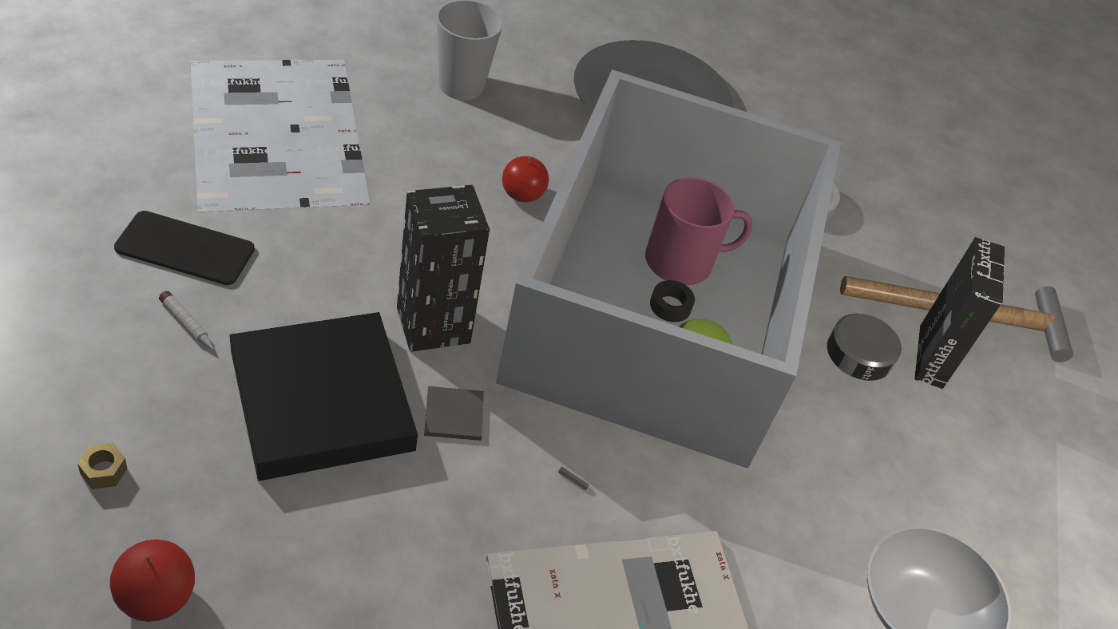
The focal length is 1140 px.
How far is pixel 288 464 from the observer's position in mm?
1164

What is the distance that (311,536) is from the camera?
1.139 m

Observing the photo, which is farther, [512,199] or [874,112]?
[874,112]

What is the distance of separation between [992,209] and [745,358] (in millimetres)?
691

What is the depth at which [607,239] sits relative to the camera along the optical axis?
1.481 meters

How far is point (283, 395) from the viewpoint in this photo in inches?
47.40

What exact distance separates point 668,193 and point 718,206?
0.067 meters

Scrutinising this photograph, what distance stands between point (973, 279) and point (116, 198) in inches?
40.09

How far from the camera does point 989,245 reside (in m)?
1.346

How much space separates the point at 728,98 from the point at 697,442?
63.8cm

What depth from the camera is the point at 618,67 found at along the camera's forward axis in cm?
172.3

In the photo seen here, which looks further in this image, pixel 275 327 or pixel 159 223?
pixel 159 223

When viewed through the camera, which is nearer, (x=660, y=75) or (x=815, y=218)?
(x=815, y=218)

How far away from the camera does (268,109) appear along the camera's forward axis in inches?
60.66

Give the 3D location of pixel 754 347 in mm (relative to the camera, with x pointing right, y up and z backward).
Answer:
(239, -41, -1399)

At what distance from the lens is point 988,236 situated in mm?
1615

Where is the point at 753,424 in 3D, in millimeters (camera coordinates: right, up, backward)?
(208, -118, -1226)
